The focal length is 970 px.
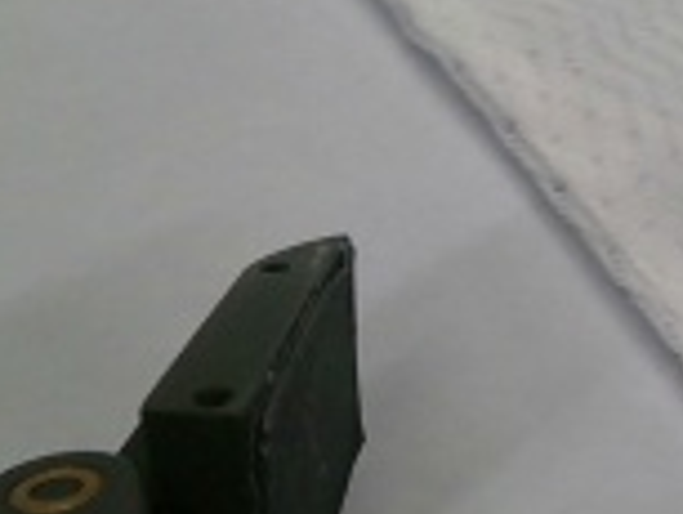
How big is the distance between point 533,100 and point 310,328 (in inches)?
3.51

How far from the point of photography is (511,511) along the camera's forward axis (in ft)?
0.45

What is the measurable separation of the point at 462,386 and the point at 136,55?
0.230 ft

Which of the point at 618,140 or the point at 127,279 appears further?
the point at 618,140

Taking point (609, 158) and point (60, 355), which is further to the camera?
point (609, 158)

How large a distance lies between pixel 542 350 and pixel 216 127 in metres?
0.06

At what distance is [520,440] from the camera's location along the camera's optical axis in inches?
5.51

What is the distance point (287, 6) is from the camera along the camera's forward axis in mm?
164

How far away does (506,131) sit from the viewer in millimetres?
159

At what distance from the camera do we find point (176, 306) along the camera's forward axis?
0.460 ft

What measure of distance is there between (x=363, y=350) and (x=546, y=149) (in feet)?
0.15

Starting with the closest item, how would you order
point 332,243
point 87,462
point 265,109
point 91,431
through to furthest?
point 87,462
point 332,243
point 91,431
point 265,109

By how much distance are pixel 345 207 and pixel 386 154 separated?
12mm

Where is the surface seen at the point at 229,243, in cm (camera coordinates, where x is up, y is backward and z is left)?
(0.2, -14.5, 1.5)

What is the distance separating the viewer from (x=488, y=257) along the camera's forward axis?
15.2 cm

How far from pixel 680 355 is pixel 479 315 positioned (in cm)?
3.4

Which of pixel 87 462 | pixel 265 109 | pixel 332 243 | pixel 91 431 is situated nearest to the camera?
pixel 87 462

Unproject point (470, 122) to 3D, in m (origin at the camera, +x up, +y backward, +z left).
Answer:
(0.022, -0.162, -0.022)

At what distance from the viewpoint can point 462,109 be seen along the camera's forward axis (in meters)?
0.16

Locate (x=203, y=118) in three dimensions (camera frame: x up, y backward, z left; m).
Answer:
(0.021, -0.153, 0.020)

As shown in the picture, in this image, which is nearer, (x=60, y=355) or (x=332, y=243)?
(x=332, y=243)

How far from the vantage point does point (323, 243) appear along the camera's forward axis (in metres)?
0.10

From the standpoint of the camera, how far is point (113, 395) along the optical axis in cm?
13.3
